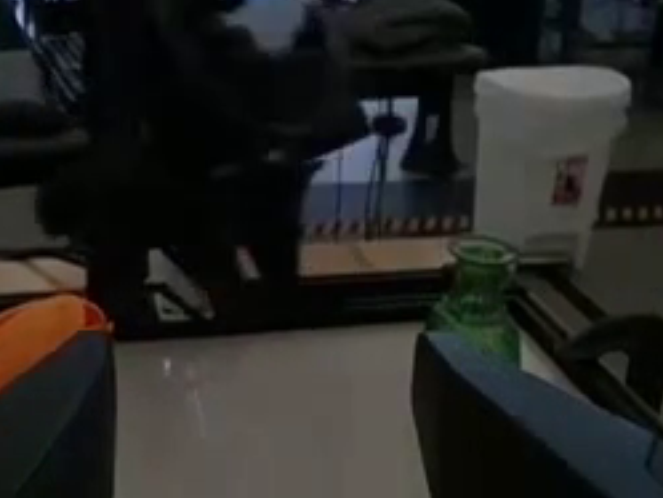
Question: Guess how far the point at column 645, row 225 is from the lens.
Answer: 328.7 cm.

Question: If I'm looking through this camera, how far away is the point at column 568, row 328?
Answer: 78.1 cm.

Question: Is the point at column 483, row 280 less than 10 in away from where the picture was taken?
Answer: No.

